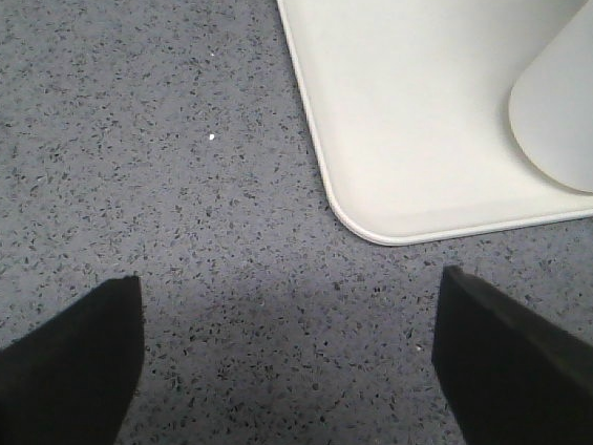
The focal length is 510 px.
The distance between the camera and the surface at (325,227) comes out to 27.0 cm.
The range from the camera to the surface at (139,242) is 25.5 cm.
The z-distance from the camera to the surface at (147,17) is 31.4 cm.
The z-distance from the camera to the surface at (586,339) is 26.1 cm.
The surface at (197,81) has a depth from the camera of 29.9 cm.
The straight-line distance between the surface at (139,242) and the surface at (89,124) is 7.7 cm.
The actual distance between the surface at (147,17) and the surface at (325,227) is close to 17.5 cm.
